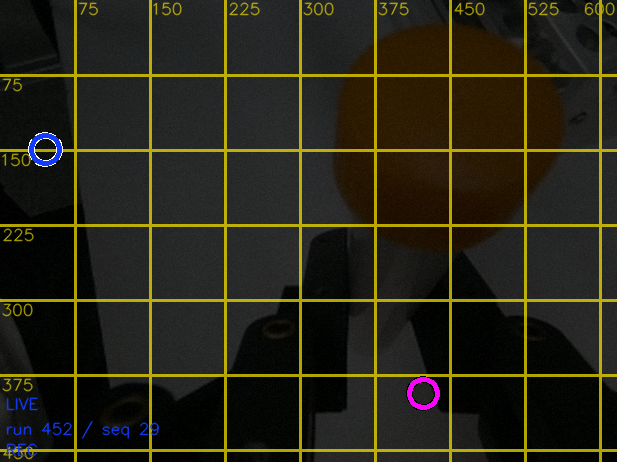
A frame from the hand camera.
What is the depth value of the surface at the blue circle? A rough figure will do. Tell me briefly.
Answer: The depth is 1073 millimeters.
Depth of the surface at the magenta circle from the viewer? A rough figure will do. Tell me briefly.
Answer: I'd estimate 192 millimeters.
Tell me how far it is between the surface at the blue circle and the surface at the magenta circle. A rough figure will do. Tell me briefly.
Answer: About 1159 millimeters, straight-line.
